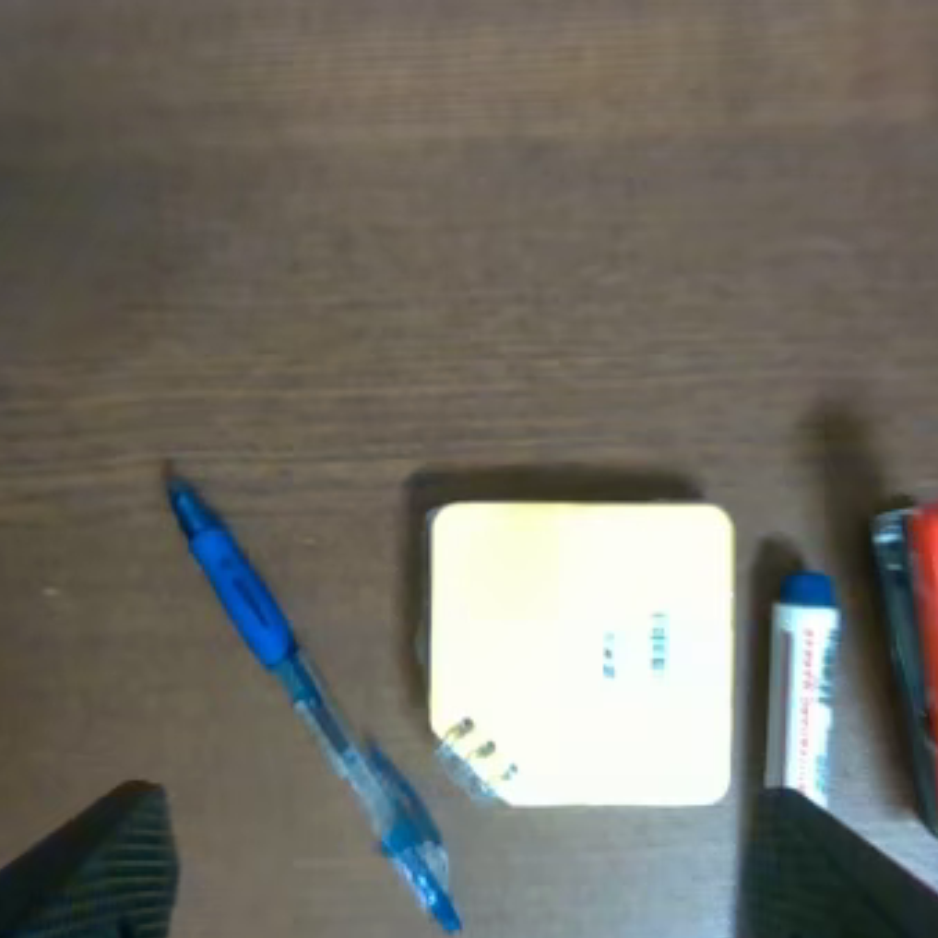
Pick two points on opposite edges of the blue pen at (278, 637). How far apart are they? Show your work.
Real span ≈ 14.8 cm
Opposite edges: (169, 472), (458, 911)
Span in the image = √((458 − 169)² + (911 − 472)²) = 526 px
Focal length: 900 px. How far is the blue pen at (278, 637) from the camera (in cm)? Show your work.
Depth = focal length × real span / span in the image = 900 × 14.8 / 526 = 25.3 cm
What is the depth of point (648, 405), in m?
0.26
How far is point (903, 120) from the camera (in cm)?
25.7
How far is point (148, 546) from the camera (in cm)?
25.3
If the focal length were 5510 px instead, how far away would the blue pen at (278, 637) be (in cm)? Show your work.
Depth = focal length × real span / span in the image = 5510 × 14.8 / 526 = 155.0 cm
